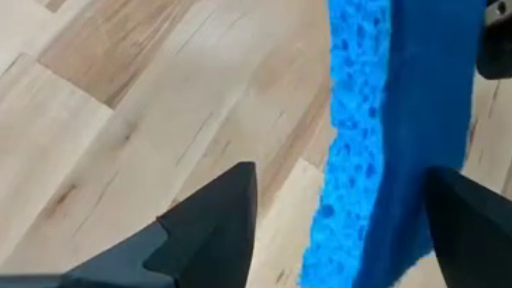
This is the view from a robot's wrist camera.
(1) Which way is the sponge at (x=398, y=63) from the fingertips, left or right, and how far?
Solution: right 0.9 cm
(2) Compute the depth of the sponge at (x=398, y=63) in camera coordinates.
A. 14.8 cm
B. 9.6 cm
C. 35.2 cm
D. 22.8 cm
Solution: B.
